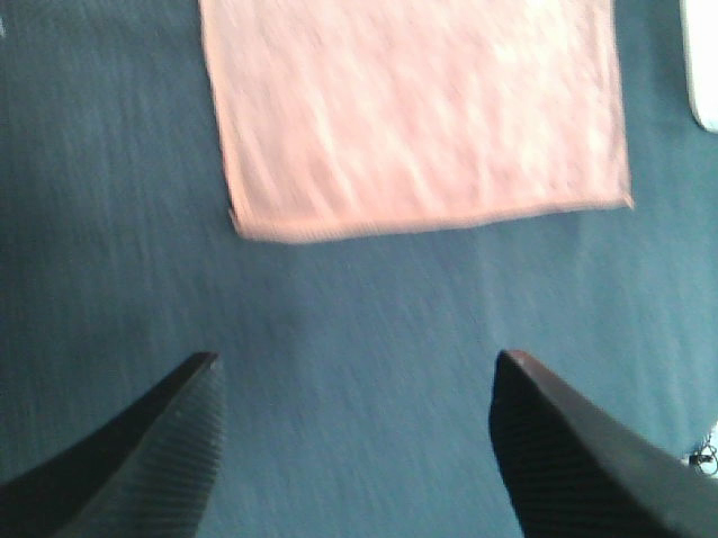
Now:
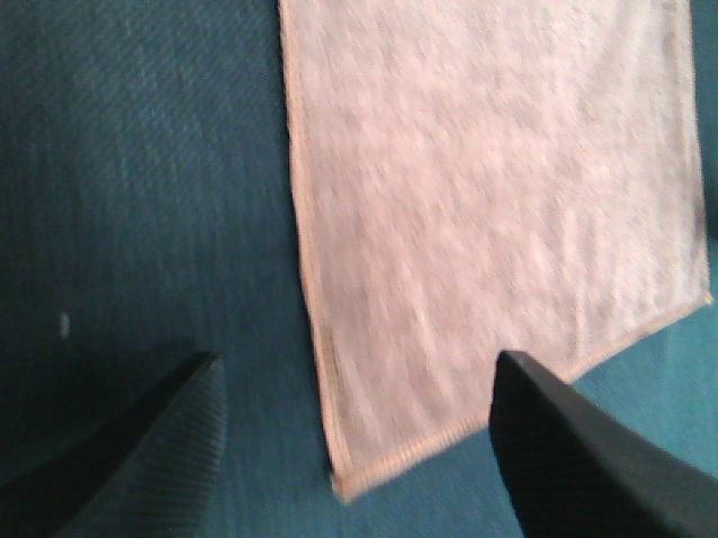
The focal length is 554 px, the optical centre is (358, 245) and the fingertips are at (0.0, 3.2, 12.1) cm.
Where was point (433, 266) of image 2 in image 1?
[334, 82]
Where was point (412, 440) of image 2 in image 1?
[310, 214]
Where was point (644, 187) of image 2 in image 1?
[554, 79]
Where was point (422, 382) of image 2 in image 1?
[320, 172]
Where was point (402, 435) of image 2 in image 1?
[301, 208]
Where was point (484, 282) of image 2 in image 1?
[384, 111]
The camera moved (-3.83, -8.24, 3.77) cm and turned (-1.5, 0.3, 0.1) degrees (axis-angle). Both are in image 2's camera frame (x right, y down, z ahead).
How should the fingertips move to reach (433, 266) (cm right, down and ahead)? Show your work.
Match in image 1: (334, 82)
Lens distortion: small
Corrected for the turn = (334, 82) rotated by (1.5, -0.3, -0.1) degrees = (331, 66)
Shift in y = 66 − 266 = -200 px
Pixels from centre = 66 − 245 = -179 px
Depth = (focal length × move down − pixels from centre × move ahead) ÷ shift = (554 × (-8.24) − (-179) × 3.77) ÷ (-200) = (-4564.96 − (-674.83)) ÷ (-200) = -3890.13 ÷ (-200) = 19.5 cm
Right of the camera = (x − centre x) × depth ÷ focal length = (433 − 358) × 19.5 ÷ 554 = 2.6 cm
Down from the camera = (y − centre y) × depth ÷ focal length = (266 − 245) × 19.5 ÷ 554 = 0.7 cm
From the fingertips = (right, down, depth) − fingertips = (2.6, 0.7, 19.5) − (0.0, 3.2, 12.1) = (2.6, -2.5, 7.4) cm
Between the fingers? no
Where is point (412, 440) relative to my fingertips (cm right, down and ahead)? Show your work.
Match in image 1: (310, 214)
Lens distortion: small
Corrected for the turn = (310, 214) rotated by (1.5, -0.3, -0.1) degrees = (307, 199)
Shift in y = 199 − 440 = -241 px
Pixels from centre = 199 − 245 = -46 px
Depth = (focal length × move down − pixels from centre × move ahead) ÷ shift = (554 × (-8.24) − (-46) × 3.77) ÷ (-241) = (-4564.96 − (-173.42)) ÷ (-241) = -4391.54 ÷ (-241) = 18.2 cm
Right of the camera = (x − centre x) × depth ÷ focal length = (412 − 358) × 18.2 ÷ 554 = 1.8 cm
Down from the camera = (y − centre y) × depth ÷ focal length = (440 − 245) × 18.2 ÷ 554 = 6.4 cm
From the fingertips = (right, down, depth) − fingertips = (1.8, 6.4, 18.2) − (0.0, 3.2, 12.1) = (1.8, 3.2, 6.1) cm
Between the fingers? no
